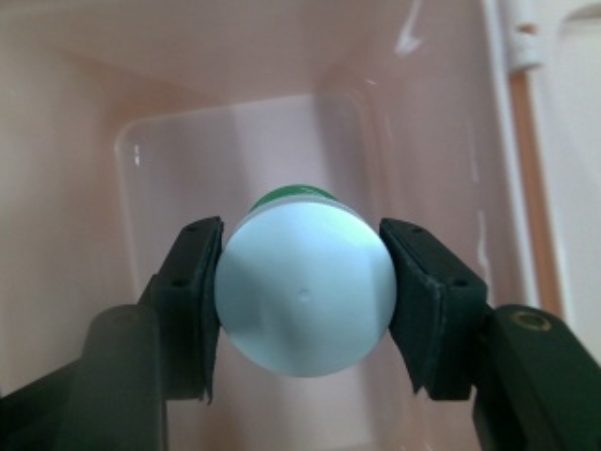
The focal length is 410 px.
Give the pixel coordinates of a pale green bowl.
no pale green bowl visible
Quick sanity check: the surface at 474,341 more than 200mm out from the camera?
no
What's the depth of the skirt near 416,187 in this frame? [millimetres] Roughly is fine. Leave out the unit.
no skirt in this image
Tell me the distance from the viewpoint to the surface at 387,175. [millimetres] Roughly is fine. Leave out the unit.
232
